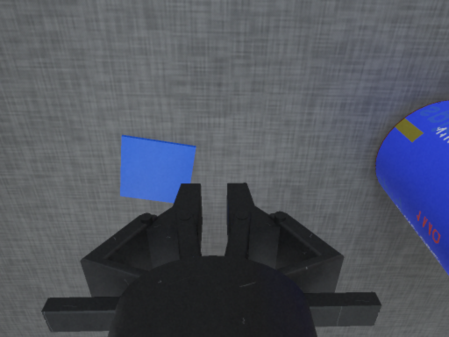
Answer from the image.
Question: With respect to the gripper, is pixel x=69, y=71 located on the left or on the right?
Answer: Left, that's it.

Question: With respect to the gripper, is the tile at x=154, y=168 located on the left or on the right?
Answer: Left, that's it.

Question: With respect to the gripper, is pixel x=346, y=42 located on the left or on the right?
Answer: Right, that's it.

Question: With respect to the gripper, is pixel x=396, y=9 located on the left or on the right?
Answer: Right, that's it.

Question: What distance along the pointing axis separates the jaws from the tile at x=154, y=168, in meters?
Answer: It's 0.059 meters.

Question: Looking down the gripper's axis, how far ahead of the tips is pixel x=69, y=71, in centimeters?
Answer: Approximately 6.1 centimeters.

